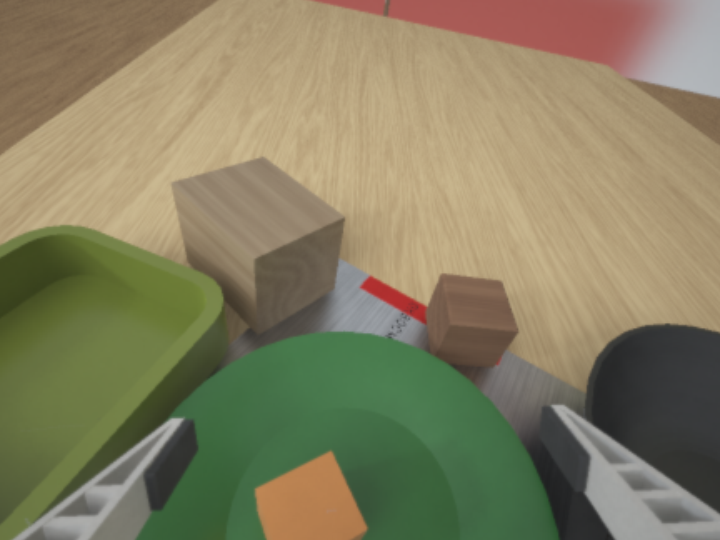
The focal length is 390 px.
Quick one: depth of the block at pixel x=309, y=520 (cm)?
I'd estimate 12.8 cm.
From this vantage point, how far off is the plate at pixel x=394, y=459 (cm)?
Its depth is about 17.3 cm.
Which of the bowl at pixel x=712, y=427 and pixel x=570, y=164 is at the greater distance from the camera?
Pixel x=570, y=164 is farther.
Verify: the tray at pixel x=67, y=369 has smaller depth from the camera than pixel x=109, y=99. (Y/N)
Y
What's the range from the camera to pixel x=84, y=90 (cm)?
The camera is 186.8 cm from pixel x=84, y=90.
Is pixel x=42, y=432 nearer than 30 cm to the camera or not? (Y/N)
Y
